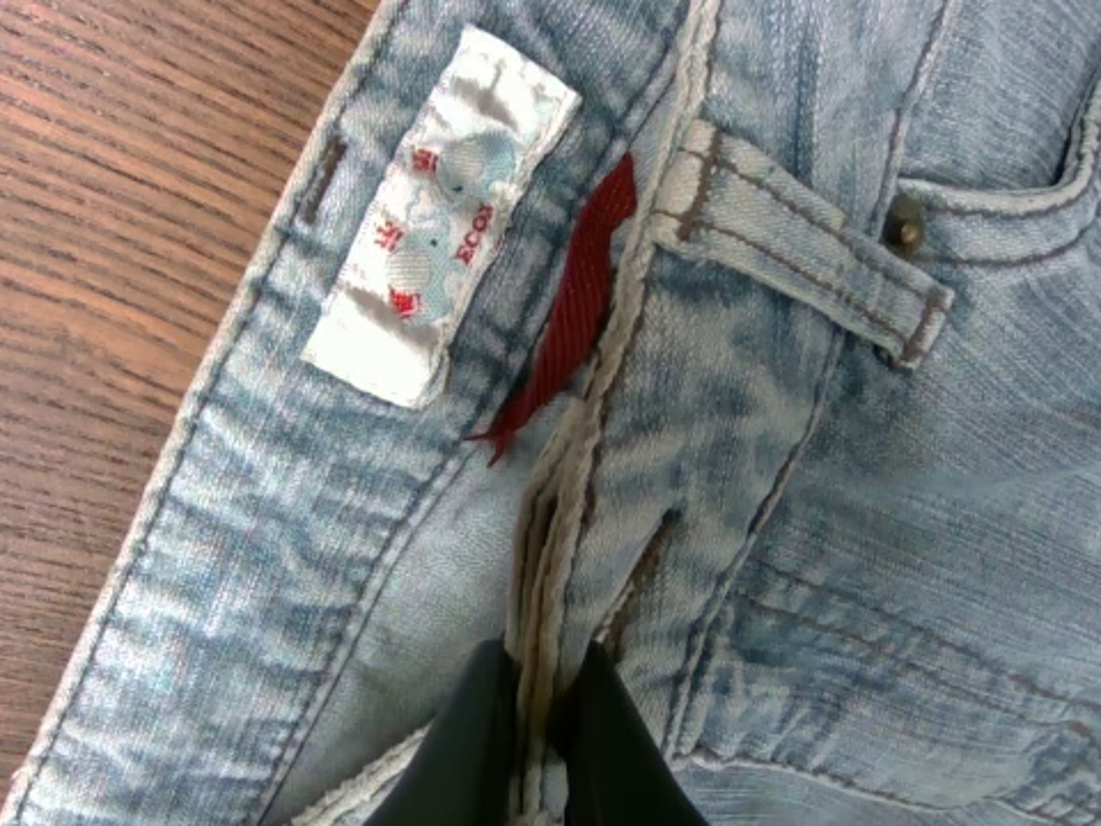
What is the real-world size of the white label at pixel (x=482, y=136) at its longest? Reply in plain English. Answer: The overall length of the white label at pixel (x=482, y=136) works out to 5.2 cm.
Judging from the image, how far is the denim shorts at pixel (x=884, y=492) from the white label at pixel (x=482, y=136)? Reply in plain English. Answer: Going straight from the denim shorts at pixel (x=884, y=492) to the white label at pixel (x=482, y=136) covers 9.4 cm.
Planning a pinch grasp: is the white label at pixel (x=482, y=136) narrower than the 3 cm finger gap? Answer: Yes
Distance of the denim shorts at pixel (x=884, y=492) from the lens? Reply in plain English. Answer: The estimated depth of the denim shorts at pixel (x=884, y=492) from the camera is 13.6 cm.
